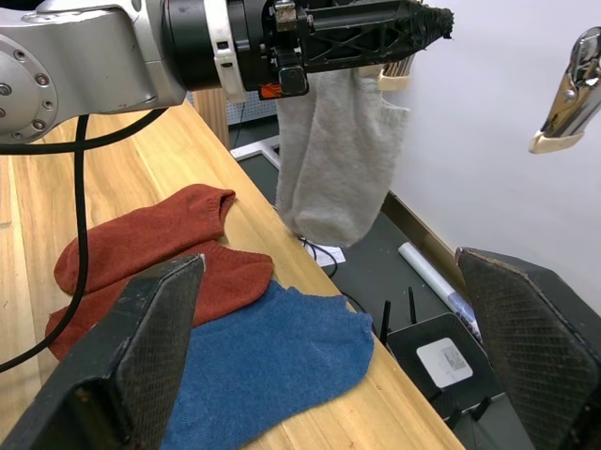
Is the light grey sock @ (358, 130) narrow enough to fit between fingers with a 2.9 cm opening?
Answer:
No.
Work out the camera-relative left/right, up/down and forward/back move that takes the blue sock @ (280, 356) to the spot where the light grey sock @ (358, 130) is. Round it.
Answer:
Right by 6 cm, up by 17 cm, back by 1 cm.
